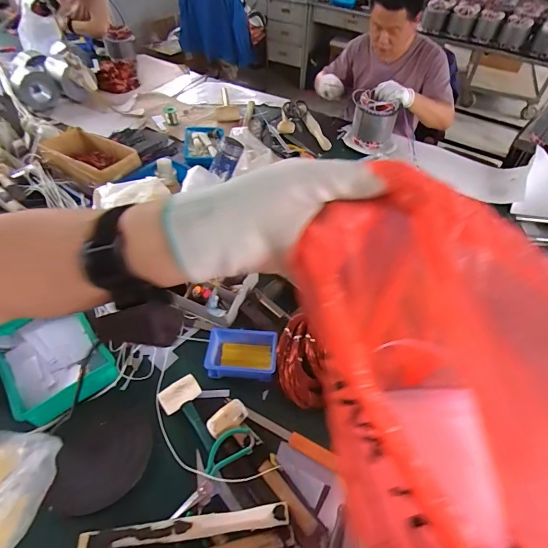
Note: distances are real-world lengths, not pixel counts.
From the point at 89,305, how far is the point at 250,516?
18.77 inches

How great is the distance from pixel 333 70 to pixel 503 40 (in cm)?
110.8

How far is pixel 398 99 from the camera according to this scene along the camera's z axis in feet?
3.94

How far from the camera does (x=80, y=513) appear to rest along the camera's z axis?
60.3 cm

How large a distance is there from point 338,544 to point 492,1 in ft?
9.01

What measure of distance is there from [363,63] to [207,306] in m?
1.25

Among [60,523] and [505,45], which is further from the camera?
[505,45]

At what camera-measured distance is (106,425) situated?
27.67 inches

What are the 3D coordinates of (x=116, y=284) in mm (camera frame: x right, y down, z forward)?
(-112, 7, 259)

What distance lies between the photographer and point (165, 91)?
5.368 ft

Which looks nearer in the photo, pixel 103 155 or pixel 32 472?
pixel 32 472

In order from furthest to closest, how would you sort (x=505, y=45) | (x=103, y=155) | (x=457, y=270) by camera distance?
(x=505, y=45) > (x=103, y=155) > (x=457, y=270)

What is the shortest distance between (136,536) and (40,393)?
0.32 meters

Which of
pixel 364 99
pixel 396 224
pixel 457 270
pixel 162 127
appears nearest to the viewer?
pixel 457 270

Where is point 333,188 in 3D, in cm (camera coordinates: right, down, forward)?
(3.8, -5.5, 22.4)

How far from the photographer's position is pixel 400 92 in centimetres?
119.7

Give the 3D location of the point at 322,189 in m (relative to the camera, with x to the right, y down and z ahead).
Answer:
(0.031, -0.053, 0.221)

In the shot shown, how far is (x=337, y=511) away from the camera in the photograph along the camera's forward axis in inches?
24.01

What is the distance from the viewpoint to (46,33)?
1561mm

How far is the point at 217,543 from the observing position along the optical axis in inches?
22.52

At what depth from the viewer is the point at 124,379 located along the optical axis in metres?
0.76

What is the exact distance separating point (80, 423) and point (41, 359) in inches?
6.03

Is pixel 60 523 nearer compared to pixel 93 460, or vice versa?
pixel 60 523
